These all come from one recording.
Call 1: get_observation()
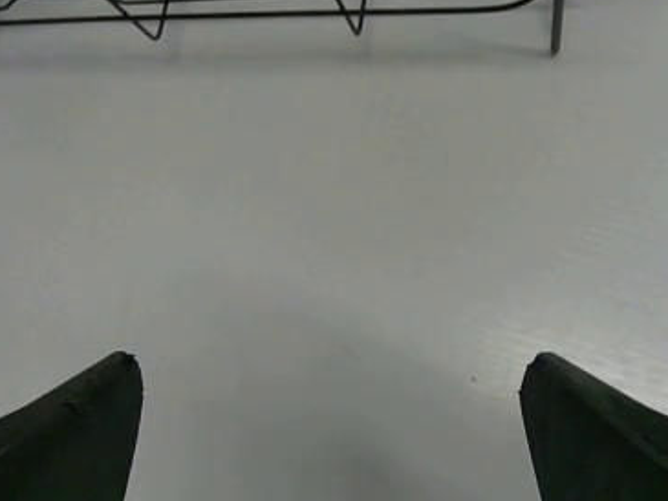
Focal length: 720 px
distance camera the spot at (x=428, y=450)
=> about 0.340 meters
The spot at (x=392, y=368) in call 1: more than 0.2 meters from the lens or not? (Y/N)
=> Y
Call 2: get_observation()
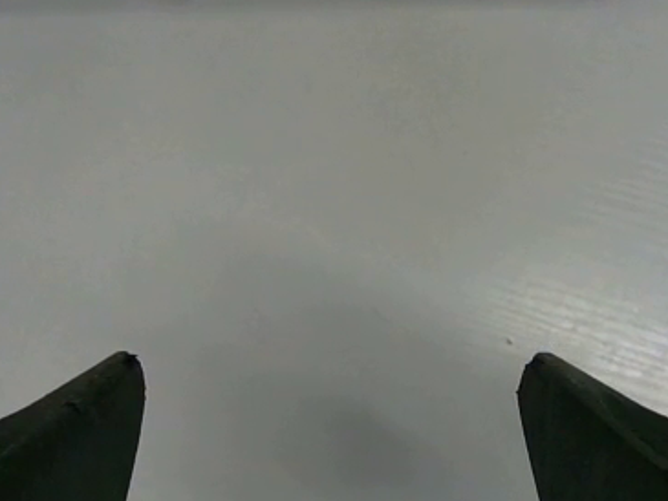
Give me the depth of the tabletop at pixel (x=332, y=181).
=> about 0.357 meters
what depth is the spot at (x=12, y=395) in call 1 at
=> about 0.406 meters
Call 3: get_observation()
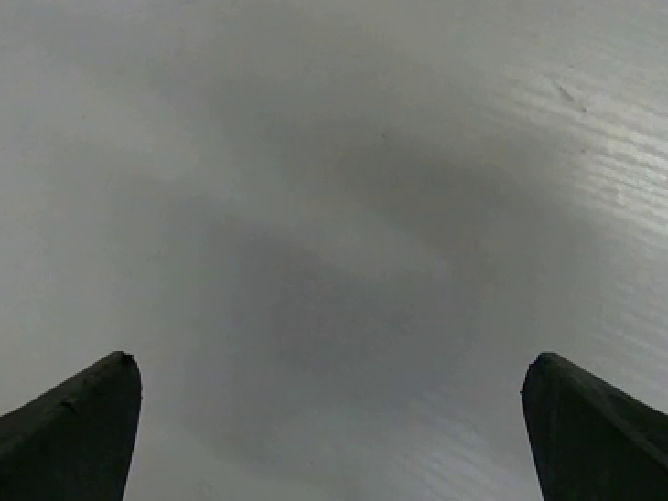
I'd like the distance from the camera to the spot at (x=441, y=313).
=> about 0.238 meters
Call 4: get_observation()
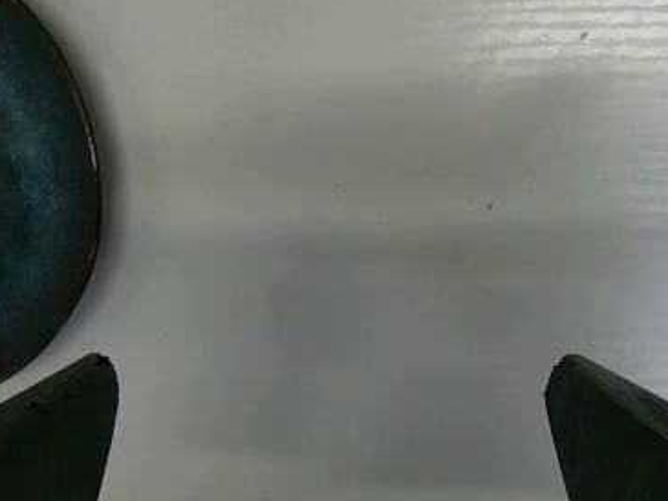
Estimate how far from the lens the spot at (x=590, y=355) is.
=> about 0.217 meters
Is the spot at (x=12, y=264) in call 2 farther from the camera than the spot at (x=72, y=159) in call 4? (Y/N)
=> Y
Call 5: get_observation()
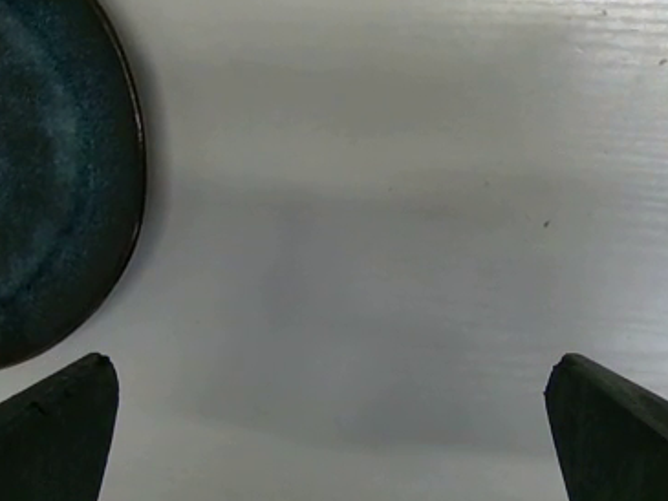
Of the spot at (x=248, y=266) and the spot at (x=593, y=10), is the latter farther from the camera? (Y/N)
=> N
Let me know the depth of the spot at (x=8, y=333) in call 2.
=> about 0.393 meters
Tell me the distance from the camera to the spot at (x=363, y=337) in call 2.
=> about 0.340 meters
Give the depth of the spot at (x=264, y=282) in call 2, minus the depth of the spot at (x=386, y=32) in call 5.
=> 0.147 meters
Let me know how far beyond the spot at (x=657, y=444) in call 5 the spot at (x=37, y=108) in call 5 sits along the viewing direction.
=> about 0.138 meters
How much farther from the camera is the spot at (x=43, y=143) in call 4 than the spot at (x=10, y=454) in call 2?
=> 0.152 meters
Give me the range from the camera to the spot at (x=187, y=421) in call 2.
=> about 0.357 meters
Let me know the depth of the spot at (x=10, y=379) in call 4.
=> about 0.281 meters
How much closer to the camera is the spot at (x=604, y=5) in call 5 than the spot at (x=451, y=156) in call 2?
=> 0.148 meters
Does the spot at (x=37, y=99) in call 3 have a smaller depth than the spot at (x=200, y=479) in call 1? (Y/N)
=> Y
